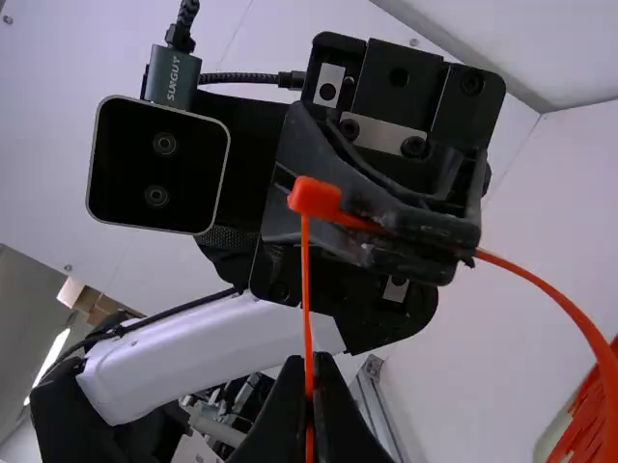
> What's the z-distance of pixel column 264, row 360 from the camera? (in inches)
9.7 in
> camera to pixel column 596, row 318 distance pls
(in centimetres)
43.8 cm
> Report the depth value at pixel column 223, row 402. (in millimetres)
1765 mm
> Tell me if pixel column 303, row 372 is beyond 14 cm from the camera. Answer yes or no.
no
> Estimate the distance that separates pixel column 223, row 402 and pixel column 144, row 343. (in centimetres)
169.8 cm
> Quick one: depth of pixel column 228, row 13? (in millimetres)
698 mm
